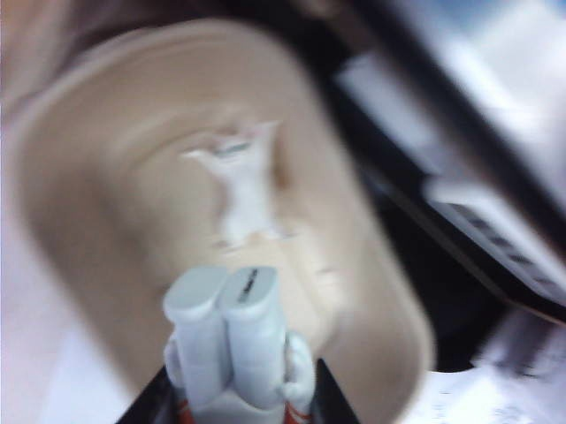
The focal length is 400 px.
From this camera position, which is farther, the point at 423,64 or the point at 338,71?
the point at 338,71

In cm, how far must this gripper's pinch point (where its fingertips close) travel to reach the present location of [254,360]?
1.6

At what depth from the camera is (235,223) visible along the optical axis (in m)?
0.195

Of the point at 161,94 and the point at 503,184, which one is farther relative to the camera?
the point at 161,94

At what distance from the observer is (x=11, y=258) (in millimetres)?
178

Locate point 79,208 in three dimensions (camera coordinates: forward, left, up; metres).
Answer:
(0.183, 0.094, 0.001)

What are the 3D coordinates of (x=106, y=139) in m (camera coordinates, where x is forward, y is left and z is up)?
(0.163, 0.073, 0.029)

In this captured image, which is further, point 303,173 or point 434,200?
point 303,173

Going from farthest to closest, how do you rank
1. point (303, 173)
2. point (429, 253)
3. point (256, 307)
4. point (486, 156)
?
point (429, 253), point (303, 173), point (486, 156), point (256, 307)

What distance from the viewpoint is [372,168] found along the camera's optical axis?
0.549 ft

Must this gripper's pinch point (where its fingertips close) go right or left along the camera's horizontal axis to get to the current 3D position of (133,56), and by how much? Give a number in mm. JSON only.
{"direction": "left", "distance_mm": 43}

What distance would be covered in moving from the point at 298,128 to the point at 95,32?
0.318 feet

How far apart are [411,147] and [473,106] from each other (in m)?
0.056

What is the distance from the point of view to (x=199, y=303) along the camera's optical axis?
3.14 inches

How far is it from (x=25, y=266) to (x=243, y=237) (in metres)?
0.097

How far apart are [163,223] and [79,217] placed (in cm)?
3.6

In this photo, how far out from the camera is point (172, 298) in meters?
0.083

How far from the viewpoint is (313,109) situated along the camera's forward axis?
0.505 ft

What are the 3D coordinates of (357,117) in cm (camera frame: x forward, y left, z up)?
(16.0, -2.8, 3.7)

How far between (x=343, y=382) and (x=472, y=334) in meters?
0.074

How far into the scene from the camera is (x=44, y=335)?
0.184 meters

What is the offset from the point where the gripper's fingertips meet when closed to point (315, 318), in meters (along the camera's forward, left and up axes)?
(0.116, -0.023, -0.020)

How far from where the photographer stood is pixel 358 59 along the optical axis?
13.9 cm

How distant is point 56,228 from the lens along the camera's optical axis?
18.1 cm

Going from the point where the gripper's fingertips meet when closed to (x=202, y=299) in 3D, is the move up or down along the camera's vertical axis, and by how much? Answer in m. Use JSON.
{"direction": "up", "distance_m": 0.019}

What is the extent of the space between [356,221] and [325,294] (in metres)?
0.061

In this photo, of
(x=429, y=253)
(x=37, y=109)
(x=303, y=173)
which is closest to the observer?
(x=37, y=109)
